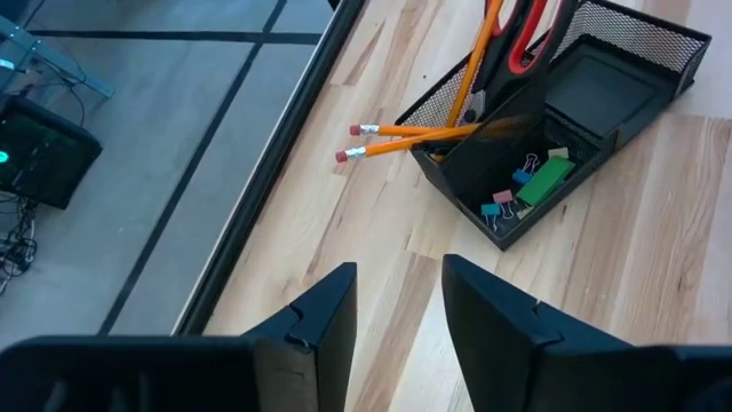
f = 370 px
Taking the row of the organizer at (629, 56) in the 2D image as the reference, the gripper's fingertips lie below it.
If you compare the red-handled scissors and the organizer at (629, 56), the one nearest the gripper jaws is the red-handled scissors.
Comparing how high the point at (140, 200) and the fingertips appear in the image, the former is higher.
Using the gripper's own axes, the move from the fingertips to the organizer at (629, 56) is 222 mm to the right, 72 mm up and 259 mm forward.
